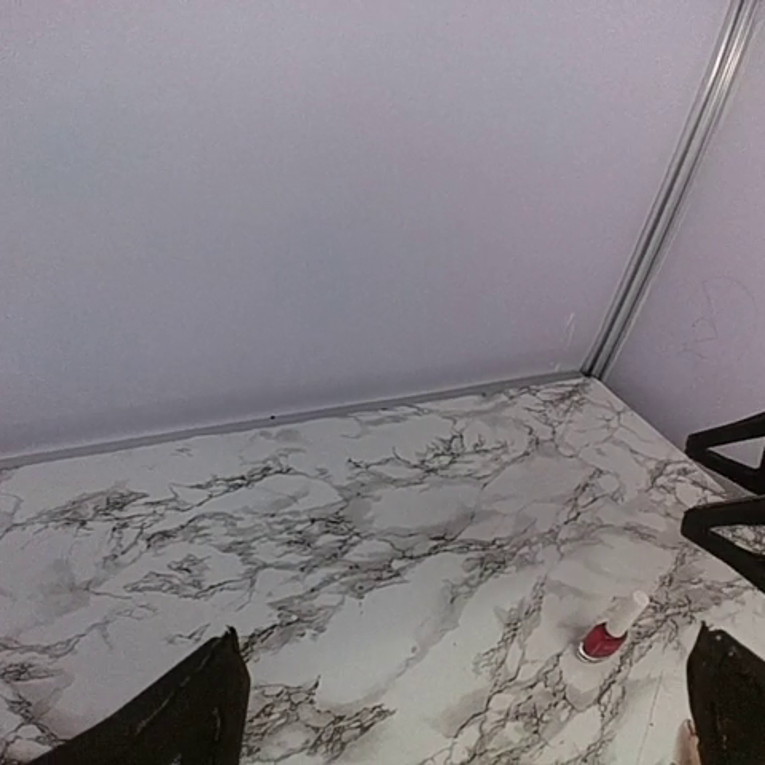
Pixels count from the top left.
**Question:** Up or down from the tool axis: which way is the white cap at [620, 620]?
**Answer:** Down.

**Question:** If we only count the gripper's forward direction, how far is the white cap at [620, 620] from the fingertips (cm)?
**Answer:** ~21.3 cm.

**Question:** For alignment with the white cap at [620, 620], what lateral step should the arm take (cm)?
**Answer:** Right by 12.2 cm.

